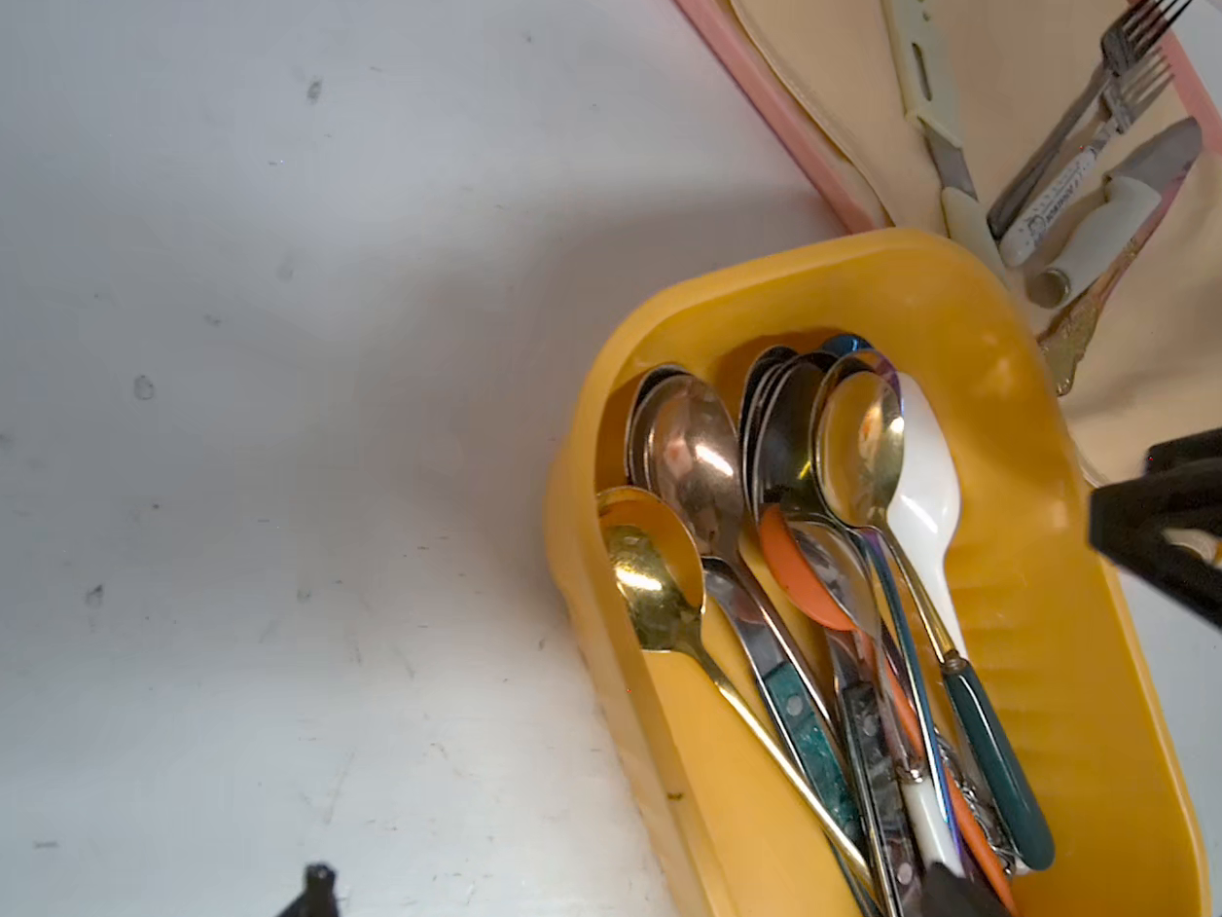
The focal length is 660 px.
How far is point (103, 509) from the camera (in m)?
0.157
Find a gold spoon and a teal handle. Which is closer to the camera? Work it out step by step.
Gold spoon: pixel (642, 531), depth ≈ 17.9 cm
Teal handle: pixel (1024, 824), depth ≈ 24.0 cm
Compare the depths: 17.9 < 24.0
Answer: gold spoon
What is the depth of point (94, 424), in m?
0.159
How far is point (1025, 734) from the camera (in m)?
0.244
